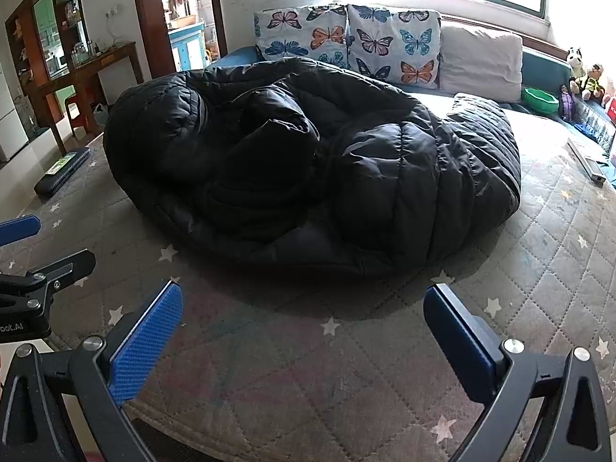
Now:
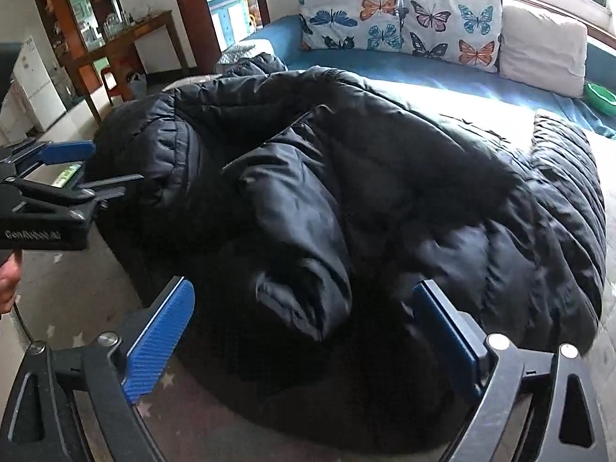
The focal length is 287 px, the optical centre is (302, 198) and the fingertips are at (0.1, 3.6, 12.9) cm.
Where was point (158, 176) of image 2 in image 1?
[179, 117]
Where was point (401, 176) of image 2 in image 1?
[343, 107]
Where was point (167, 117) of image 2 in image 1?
[182, 86]
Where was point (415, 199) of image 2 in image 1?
[352, 119]
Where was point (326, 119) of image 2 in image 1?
[294, 79]
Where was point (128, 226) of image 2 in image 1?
[143, 167]
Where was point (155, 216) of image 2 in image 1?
[172, 149]
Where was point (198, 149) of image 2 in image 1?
[204, 107]
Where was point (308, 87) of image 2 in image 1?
[280, 68]
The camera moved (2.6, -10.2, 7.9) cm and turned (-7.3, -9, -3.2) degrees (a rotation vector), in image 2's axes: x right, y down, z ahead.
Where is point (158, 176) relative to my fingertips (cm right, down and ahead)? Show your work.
Match in image 1: (179, 117)
Lens distortion: too large to triangulate
Depth by eye ≈ 18.2 cm
Right of the camera ≈ -10.0 cm
Down from the camera ≈ -1.5 cm
From the fingertips = (right, down, depth) - fingertips = (-10.0, -1.5, 18.2) - (0.1, 3.6, 12.9) = (-10.1, -5.1, 5.3) cm
Between the fingers? no
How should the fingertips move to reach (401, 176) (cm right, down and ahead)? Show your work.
Match in image 1: (343, 107)
Lens distortion: small
With the camera's turn undone = (343, 107) rotated by (7.3, 9, 3.2) degrees = (401, 64)
Disparity in y = 64 - 176 = -112 px
Pixels from centre = 64 - 198 = -134 px
Depth = (focal length · move down - pixels from centre · move ahead) / disparity = (287 · (-10.2) - (-134) · 7.9) / (-112) = (-2927.4 - (-1058.6)) / (-112) = -1868.8 / (-112) = 16.7 cm
Right of the camera ≈ 6.1 cm
Down from the camera ≈ -1.3 cm
From the fingertips = (right, down, depth) - fingertips = (6.1, -1.3, 16.7) - (0.1, 3.6, 12.9) = (6.0, -4.9, 3.8) cm
Between the fingers? no
